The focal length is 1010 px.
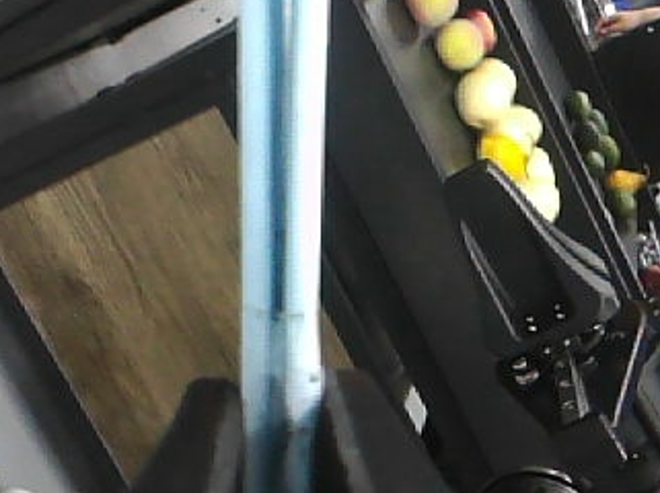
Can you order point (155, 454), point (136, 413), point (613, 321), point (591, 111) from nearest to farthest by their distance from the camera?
point (155, 454) < point (613, 321) < point (136, 413) < point (591, 111)

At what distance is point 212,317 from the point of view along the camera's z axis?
127.4 cm

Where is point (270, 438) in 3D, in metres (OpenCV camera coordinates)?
(-0.006, 0.019, 0.103)

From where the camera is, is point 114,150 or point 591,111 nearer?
point 114,150

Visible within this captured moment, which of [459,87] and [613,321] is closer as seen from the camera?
[613,321]

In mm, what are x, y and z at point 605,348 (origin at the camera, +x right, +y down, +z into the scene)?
(101, 37, 386)

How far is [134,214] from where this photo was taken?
1.241 meters

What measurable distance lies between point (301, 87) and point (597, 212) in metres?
1.735

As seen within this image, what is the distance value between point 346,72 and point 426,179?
14.5cm

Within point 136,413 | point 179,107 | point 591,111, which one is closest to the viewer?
point 179,107

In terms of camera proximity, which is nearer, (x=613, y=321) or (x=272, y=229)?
(x=272, y=229)

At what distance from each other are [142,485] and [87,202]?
3.941ft

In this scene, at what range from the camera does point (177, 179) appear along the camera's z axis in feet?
3.956

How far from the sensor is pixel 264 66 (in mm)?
102

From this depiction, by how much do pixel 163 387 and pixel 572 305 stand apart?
1.009 metres

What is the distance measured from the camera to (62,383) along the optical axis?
138.4cm

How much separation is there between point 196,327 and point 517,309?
92.7 cm

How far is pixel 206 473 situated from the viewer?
0.089 metres

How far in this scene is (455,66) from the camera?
1.451 m

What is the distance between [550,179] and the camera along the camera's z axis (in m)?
1.498

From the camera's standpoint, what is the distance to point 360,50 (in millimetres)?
1025

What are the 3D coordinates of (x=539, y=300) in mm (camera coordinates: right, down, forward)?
(79, 20, 392)

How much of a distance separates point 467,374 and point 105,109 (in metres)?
0.522
